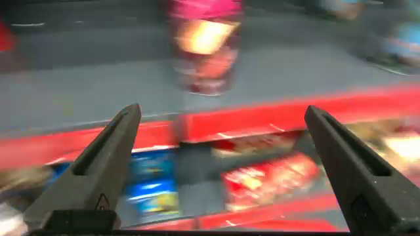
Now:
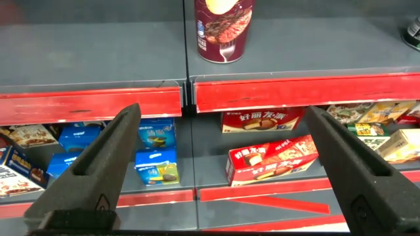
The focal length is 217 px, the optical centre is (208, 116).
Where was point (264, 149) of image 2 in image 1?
[262, 172]
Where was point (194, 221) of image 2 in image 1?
out of view
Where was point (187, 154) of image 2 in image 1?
[186, 182]
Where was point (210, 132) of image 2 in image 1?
[208, 157]
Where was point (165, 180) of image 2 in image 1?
[164, 210]
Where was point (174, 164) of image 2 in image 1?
[173, 193]
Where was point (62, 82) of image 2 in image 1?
[61, 123]
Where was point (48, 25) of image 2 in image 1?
[47, 70]
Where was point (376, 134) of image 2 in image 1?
hidden
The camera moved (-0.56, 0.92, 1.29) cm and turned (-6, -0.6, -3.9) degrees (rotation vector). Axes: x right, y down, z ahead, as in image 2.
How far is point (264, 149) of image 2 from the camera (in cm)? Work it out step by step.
In image 1: (262, 172)
Lens distortion: small
With the camera's turn undone = (262, 172) rotated by (6, 0.6, 3.9) degrees = (260, 152)
Shift in x = 260 − 264 = -4 px, too small to triangulate
Depth ≈ 49.2 cm
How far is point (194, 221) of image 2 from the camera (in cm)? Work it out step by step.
In image 1: out of view, so can't triangulate
Depth ≈ 68.4 cm
